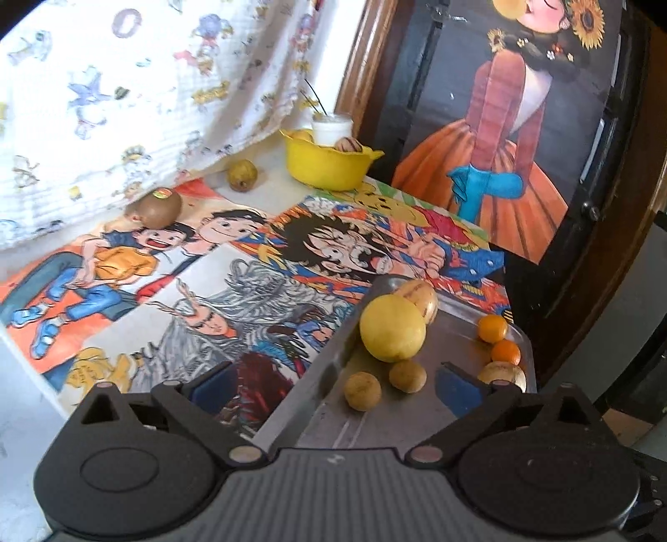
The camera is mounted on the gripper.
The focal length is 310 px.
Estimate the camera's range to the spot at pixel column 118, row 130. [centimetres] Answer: Around 22.4 cm.
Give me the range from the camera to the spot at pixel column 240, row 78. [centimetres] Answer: Around 36.0 cm.
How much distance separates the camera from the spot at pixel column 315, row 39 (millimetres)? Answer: Around 538 mm.
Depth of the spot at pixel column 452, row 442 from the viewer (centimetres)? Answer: Around 6.2 cm.
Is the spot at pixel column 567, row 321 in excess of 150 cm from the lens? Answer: No.
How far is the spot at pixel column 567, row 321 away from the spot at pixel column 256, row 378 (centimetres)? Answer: Around 103.4 cm.
